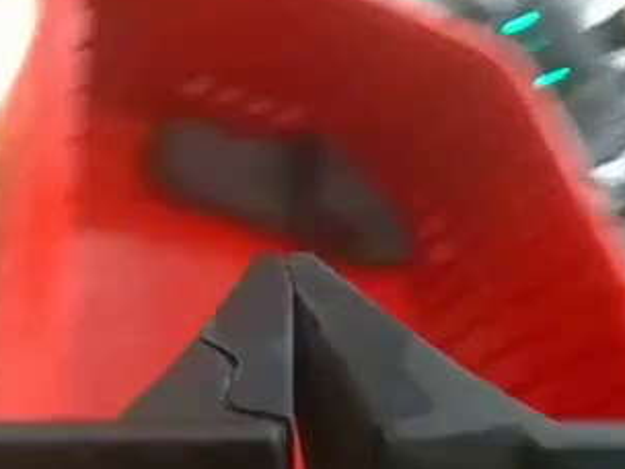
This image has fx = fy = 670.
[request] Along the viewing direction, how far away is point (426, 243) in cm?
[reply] 67.4 cm.
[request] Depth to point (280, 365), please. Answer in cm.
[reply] 7.3 cm.
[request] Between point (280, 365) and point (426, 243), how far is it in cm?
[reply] 61.1 cm.
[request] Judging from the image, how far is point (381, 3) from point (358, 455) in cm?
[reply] 53.0 cm.
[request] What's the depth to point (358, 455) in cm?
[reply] 6.8 cm.
